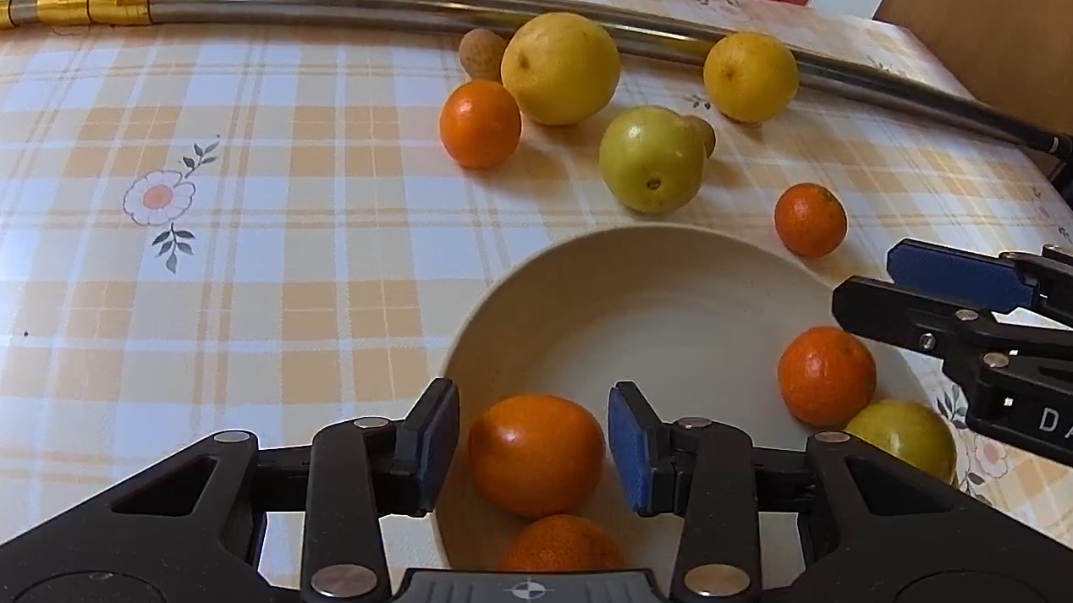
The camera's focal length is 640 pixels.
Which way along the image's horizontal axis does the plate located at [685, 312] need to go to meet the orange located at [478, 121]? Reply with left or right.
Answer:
Left
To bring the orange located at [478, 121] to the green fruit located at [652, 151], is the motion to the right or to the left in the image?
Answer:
Right
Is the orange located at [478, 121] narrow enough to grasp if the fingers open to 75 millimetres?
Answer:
Yep
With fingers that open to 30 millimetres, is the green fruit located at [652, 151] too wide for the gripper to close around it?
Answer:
Yep
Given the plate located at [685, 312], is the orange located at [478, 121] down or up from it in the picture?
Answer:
Up
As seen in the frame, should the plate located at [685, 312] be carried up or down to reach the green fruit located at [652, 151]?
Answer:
Up
